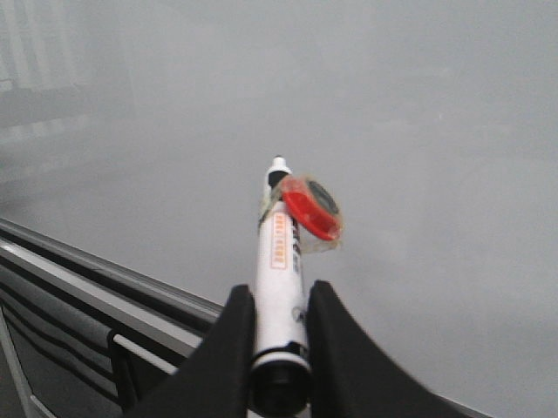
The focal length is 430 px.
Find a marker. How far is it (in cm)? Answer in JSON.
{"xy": [280, 363], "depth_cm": 9.1}
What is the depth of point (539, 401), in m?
0.218
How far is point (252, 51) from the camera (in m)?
0.265
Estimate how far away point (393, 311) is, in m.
0.257
